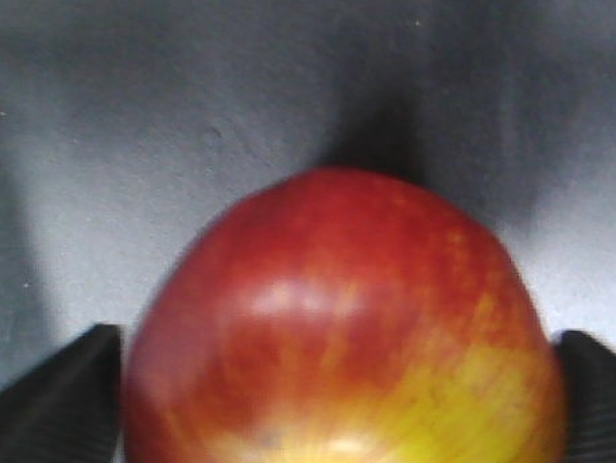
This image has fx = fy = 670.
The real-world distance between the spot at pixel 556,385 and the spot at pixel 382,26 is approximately 0.092 m.
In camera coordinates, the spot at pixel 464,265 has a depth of 0.098 m.
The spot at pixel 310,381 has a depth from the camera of 0.090 m.
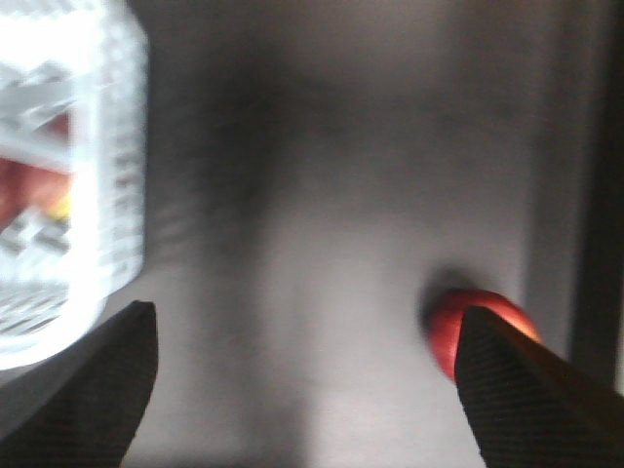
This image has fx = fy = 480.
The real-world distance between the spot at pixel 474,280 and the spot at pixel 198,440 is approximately 0.282 m.
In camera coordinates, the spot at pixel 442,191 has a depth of 0.435 m.
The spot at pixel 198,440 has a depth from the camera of 0.429 m.
